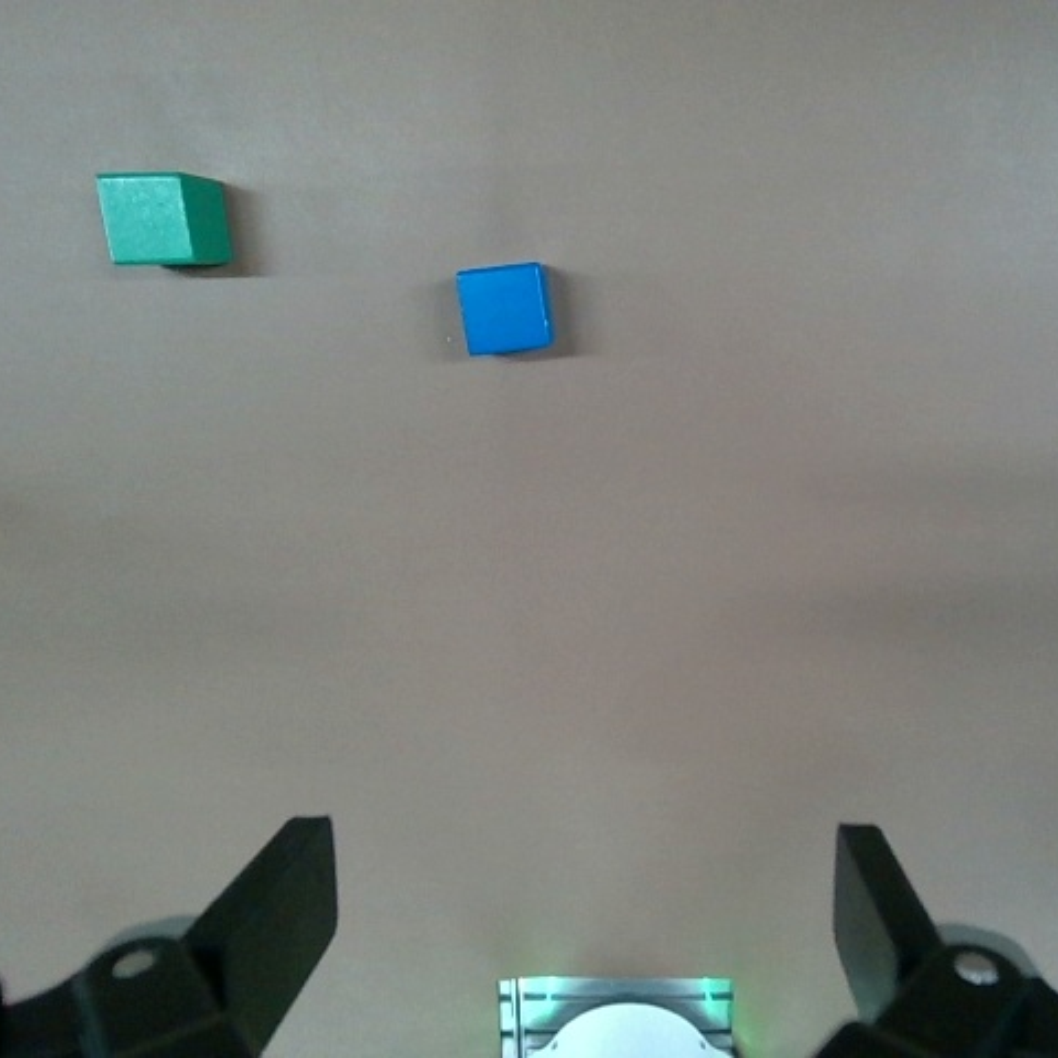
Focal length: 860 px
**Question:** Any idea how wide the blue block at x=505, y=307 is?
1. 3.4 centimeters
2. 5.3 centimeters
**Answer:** 2. 5.3 centimeters

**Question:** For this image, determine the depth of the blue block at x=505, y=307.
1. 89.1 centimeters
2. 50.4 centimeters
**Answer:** 2. 50.4 centimeters

